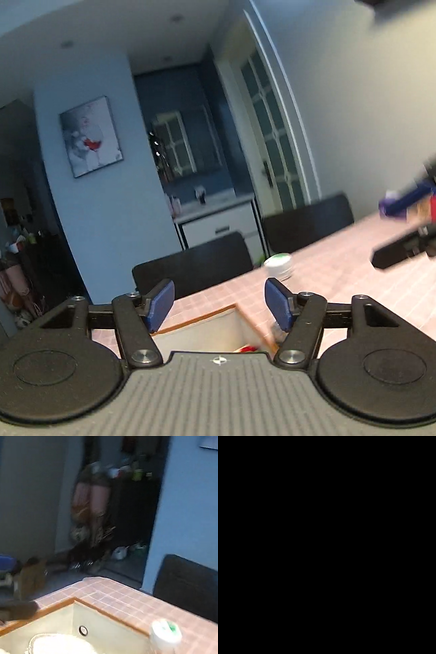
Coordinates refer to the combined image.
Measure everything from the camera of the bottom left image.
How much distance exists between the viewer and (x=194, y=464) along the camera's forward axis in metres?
1.93

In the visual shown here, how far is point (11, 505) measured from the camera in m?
2.35

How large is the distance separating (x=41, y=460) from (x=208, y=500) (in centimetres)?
156.4

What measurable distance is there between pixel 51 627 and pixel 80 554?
2468 mm

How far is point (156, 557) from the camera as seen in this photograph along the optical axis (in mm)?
2257

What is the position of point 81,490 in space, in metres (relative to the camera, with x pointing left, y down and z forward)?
(0.321, -0.631, 3.082)

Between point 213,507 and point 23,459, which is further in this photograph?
point 23,459

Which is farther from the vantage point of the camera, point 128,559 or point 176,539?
point 128,559

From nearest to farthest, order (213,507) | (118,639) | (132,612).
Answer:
1. (118,639)
2. (132,612)
3. (213,507)

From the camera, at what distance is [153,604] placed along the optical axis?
0.80 metres

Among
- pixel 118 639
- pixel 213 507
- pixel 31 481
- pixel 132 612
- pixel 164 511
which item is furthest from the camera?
pixel 31 481

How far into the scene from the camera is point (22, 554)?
2578 mm

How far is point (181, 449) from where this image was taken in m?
1.98

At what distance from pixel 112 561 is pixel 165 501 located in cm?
127.4

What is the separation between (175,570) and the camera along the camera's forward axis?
0.85m

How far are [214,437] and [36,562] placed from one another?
5.635 feet

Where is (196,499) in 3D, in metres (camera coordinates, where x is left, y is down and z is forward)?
(-0.648, -0.358, 1.970)

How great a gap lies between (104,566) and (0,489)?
4.679 feet

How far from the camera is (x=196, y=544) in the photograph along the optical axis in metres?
2.02

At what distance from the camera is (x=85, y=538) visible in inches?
121.88

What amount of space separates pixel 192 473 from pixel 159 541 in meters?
0.63

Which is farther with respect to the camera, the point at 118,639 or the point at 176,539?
the point at 176,539

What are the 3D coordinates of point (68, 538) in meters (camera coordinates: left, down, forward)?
(0.462, -0.081, 3.070)
